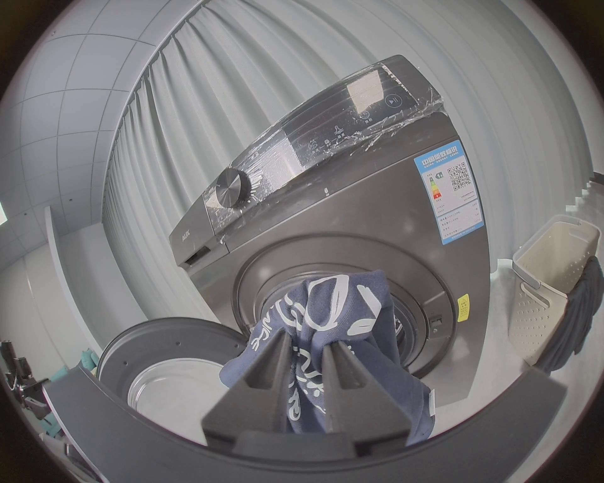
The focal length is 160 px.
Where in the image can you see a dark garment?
(576, 314)

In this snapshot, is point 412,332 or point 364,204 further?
point 412,332

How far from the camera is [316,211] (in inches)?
8.16

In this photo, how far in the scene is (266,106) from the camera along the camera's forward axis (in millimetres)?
672

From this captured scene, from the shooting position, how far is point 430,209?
16.0 cm

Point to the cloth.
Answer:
(352, 302)

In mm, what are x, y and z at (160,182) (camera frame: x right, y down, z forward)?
(-1075, -446, 960)

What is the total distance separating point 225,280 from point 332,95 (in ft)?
1.208

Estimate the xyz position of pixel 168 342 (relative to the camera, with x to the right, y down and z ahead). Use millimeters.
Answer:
(-271, 206, 237)

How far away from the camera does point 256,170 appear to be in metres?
0.214

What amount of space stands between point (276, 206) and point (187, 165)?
1.040m

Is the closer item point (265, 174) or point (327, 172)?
point (327, 172)

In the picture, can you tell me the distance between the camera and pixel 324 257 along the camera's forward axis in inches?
9.31

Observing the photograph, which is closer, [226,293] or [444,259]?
[444,259]

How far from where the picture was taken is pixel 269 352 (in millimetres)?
65

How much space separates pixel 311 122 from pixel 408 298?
0.917ft

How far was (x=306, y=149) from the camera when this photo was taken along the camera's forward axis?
180 mm

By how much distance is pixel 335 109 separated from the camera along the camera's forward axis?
0.515 feet

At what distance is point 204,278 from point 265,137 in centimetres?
33.0
